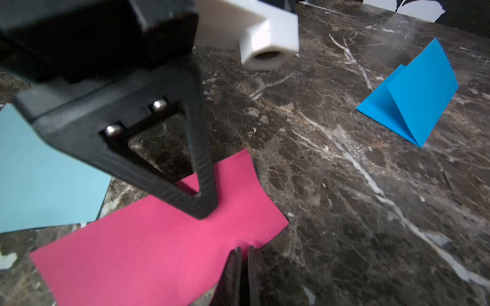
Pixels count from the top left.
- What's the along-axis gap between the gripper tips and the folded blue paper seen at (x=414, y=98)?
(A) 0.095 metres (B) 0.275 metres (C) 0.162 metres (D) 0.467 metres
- (A)
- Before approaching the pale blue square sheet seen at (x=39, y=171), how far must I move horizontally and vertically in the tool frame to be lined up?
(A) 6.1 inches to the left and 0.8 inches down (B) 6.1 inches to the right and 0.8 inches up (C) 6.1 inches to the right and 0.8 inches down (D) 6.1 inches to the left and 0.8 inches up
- (D)
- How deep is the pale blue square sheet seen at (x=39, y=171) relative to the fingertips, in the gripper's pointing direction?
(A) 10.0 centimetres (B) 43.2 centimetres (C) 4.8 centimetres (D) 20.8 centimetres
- (C)
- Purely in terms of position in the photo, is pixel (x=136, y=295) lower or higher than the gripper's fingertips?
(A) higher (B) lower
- (B)
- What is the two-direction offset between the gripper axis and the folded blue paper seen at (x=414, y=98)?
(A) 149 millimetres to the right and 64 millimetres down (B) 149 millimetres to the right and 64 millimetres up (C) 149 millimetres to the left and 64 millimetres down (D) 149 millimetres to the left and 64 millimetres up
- (B)
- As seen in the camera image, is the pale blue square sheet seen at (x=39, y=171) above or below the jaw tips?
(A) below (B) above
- (B)
